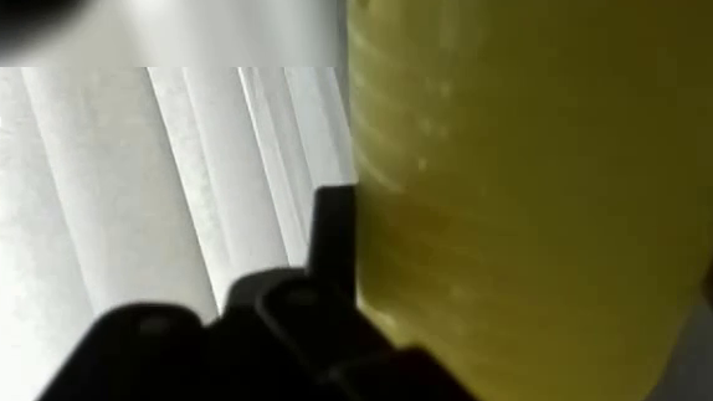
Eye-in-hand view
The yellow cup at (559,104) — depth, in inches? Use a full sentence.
From where the picture was taken, the yellow cup at (559,104) is about 4.5 in away.
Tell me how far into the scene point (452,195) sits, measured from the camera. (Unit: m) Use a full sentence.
The distance from the camera to point (452,195) is 0.128 m.
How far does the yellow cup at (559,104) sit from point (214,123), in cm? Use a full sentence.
The estimated distance from the yellow cup at (559,104) to point (214,123) is 72.5 cm.
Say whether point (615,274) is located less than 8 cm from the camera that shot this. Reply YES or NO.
NO.
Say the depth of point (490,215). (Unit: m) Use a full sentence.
Relative to the camera, point (490,215) sits at a depth of 0.127 m.
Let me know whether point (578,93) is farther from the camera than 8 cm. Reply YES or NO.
YES.
